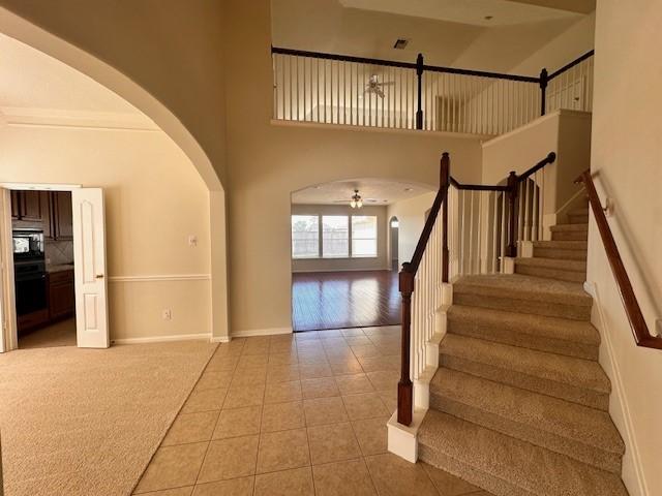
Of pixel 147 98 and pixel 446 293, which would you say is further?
pixel 446 293

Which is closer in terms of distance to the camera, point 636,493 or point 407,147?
point 636,493

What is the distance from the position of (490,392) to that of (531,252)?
2.18m

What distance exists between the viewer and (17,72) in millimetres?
2639

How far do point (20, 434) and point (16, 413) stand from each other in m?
0.39

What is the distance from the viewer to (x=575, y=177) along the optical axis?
370cm

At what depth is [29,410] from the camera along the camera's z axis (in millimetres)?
2434

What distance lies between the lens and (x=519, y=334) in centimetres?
219

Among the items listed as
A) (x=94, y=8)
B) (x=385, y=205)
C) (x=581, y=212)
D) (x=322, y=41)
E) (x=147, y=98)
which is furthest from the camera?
(x=385, y=205)

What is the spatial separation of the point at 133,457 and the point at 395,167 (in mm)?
4415

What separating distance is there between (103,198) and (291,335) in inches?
124

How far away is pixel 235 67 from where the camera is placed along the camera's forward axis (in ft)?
13.1

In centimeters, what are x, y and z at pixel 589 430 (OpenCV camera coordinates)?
(147, 104, 162)

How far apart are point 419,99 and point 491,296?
3.44 m

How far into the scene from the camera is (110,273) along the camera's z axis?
390 centimetres

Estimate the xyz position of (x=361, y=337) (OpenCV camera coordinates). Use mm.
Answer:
(438, 1285, 4090)

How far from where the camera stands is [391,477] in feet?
5.68

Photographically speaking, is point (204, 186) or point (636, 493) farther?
point (204, 186)

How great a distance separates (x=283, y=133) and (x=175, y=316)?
3.06 meters

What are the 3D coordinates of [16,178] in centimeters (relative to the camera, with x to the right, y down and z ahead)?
(-402, -89, 364)

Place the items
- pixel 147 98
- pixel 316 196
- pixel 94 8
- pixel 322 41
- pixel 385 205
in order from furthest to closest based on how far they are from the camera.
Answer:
pixel 385 205 > pixel 316 196 > pixel 322 41 > pixel 147 98 > pixel 94 8

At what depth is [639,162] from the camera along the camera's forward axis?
5.25ft

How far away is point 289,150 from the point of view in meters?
4.21
